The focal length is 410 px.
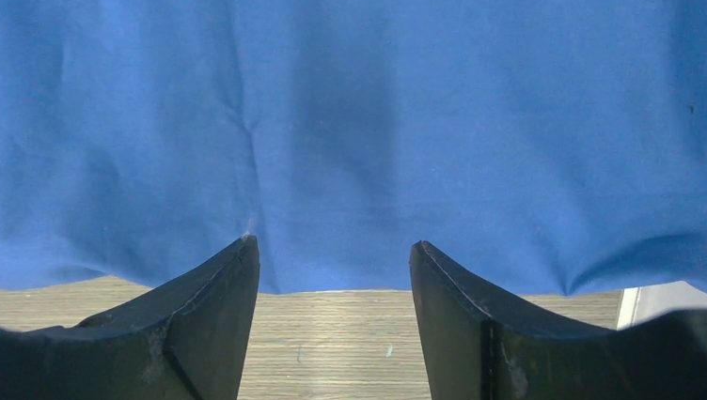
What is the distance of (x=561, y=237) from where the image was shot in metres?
0.242

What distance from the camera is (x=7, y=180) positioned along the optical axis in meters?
0.230

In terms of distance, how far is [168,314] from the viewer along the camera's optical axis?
0.078 metres

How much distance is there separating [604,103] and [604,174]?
1.55 inches

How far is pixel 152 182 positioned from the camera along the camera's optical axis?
23.2 cm

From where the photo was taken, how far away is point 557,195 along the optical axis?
0.771ft

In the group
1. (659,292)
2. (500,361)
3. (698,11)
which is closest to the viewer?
(500,361)

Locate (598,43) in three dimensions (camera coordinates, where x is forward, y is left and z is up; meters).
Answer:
(0.212, -0.126, 0.081)

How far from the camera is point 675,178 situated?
0.758 ft

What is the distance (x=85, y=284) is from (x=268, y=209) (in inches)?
5.12

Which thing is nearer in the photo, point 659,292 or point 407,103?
point 407,103

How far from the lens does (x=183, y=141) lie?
226 mm

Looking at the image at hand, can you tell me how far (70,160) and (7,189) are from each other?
4.4 cm

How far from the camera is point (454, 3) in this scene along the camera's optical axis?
20.7cm

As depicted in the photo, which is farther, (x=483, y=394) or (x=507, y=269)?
(x=507, y=269)

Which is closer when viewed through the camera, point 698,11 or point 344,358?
point 698,11

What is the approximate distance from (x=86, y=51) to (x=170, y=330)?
0.677 ft

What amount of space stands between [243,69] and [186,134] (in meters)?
0.049

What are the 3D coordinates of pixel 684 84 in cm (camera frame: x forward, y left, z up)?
(21.6, -17.4, 6.0)

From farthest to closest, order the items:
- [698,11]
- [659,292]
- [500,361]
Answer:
1. [659,292]
2. [698,11]
3. [500,361]

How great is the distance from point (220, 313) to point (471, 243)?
0.177 meters

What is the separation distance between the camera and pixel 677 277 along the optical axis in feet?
0.730

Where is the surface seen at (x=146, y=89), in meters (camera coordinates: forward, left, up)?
(0.218, 0.113, 0.060)
